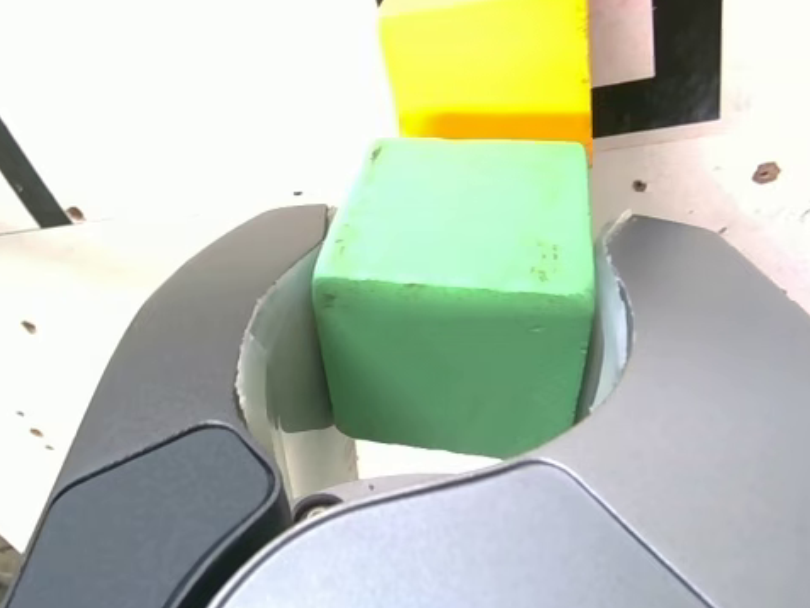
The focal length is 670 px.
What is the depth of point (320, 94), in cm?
23.5
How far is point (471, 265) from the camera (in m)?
0.095
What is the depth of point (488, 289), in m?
0.091
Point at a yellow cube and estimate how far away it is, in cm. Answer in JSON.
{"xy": [489, 45], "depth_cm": 12.7}
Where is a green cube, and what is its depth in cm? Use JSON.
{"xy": [459, 291], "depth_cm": 9.2}
